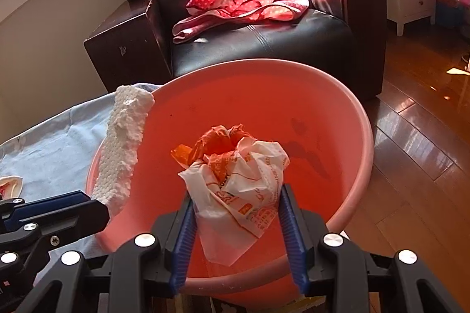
The physical width of the white-and-orange plastic bag at (232, 175) comes out to 4.2 cm.
Given the white-and-orange plastic bag at (232, 175) and the orange-pink basin, the farther one from the lens is the orange-pink basin.
